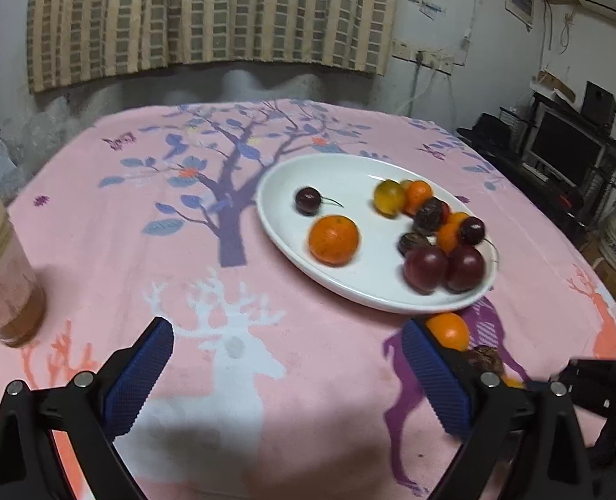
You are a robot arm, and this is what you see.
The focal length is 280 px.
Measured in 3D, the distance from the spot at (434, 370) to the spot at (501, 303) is 22.4 centimeters.
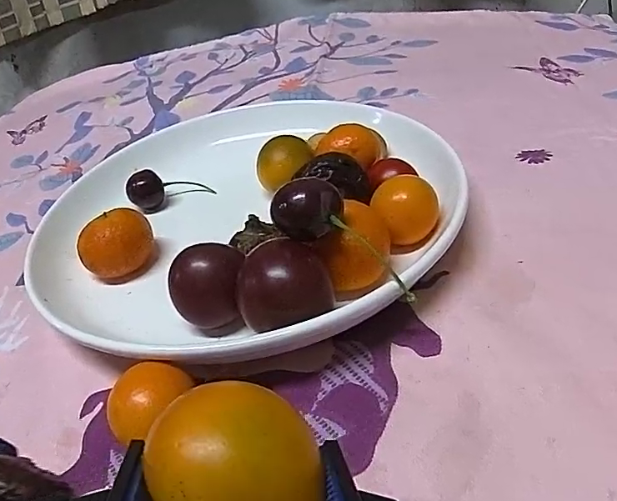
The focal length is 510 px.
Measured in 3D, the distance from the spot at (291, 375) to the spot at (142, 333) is 8.2 centimeters.
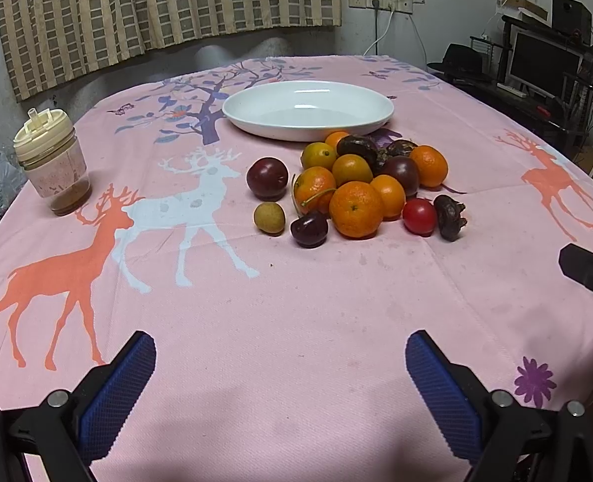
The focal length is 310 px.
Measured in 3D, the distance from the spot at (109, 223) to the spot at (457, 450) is 33.2 centimeters.
